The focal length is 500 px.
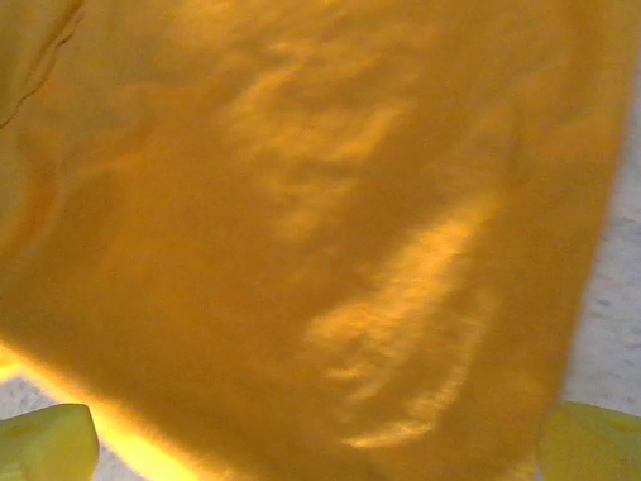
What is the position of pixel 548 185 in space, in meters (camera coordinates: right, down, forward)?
(0.090, -0.022, 0.199)

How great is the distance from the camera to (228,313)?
240 mm

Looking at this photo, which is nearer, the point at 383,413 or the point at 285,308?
the point at 383,413

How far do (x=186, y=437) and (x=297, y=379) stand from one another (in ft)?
0.18

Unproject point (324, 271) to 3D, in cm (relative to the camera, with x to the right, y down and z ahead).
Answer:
(0.2, 1.4, 22.7)

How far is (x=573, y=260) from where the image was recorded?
0.629 ft

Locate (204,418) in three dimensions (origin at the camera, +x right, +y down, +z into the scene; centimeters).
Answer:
(-5.3, 8.1, 22.3)

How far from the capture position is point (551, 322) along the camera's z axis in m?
0.19

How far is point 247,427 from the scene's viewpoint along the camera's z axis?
21.9 centimetres

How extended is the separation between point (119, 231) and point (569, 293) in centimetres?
22.0

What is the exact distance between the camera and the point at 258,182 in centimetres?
24.8

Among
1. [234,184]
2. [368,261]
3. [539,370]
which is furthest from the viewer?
[234,184]

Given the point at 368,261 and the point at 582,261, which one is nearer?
the point at 582,261

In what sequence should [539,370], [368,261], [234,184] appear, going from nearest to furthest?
[539,370] → [368,261] → [234,184]

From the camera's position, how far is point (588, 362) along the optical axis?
7.32 inches

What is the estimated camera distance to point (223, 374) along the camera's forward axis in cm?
23.3

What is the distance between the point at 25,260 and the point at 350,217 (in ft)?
0.60

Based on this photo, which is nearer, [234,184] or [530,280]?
[530,280]

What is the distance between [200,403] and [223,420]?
1.5 cm

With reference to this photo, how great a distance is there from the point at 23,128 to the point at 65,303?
0.378ft

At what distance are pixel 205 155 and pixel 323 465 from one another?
0.530ft

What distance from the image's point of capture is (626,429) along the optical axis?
79mm

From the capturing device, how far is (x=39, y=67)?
298 mm
